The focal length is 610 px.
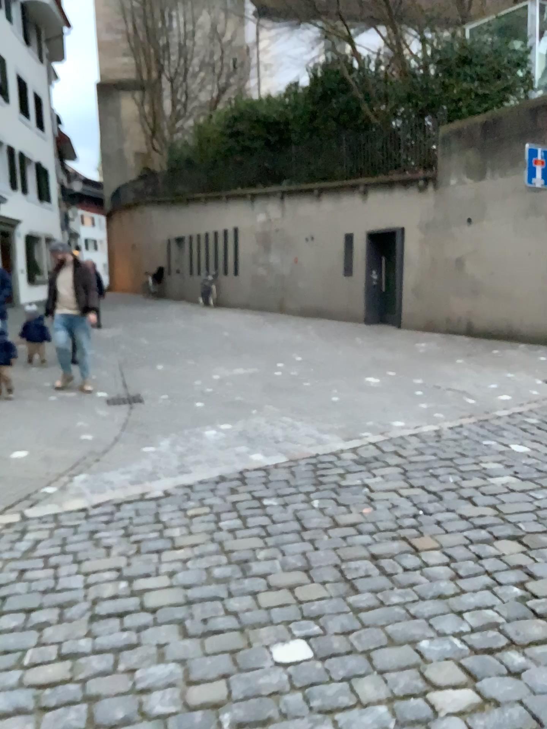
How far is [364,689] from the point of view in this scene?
190cm

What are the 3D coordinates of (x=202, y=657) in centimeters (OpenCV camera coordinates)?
(-24, 104, 210)

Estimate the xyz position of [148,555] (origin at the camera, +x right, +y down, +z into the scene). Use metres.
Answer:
(-0.59, 0.94, 2.89)

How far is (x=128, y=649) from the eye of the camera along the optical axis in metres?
2.17

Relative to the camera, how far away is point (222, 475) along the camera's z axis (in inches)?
157

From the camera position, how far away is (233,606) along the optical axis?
7.93 ft

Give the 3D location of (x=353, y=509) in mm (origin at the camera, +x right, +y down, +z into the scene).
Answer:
(443, 839, 3334)

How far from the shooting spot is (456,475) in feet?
12.4

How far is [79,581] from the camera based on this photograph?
2674 millimetres

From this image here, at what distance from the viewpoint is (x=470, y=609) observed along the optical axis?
232 centimetres

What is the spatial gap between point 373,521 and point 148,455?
190cm

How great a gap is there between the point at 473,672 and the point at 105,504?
2.30 meters

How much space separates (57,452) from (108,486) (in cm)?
89

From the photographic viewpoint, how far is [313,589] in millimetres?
2518

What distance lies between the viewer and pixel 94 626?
2.32 m

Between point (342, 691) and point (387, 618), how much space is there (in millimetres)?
453
